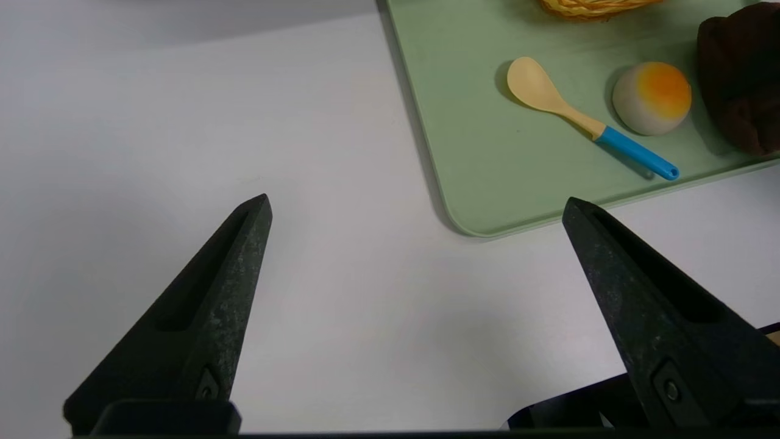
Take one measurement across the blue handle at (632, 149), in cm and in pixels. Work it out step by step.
Real size ≈ 7.7 cm
Edges: (602, 134), (679, 174)
Size in pixels = √((679 - 602)² + (174 - 134)²) = 87 px
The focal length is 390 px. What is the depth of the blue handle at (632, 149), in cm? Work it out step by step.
Distance = focal length · real size / size in pixels = 390 · 7.7 / 87 = 34.5 cm
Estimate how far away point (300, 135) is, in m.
0.336
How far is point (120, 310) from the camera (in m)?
0.299
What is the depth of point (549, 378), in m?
0.325
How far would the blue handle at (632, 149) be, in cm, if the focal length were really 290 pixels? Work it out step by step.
Distance = focal length · real size / size in pixels = 290 · 7.7 / 87 = 25.7 cm
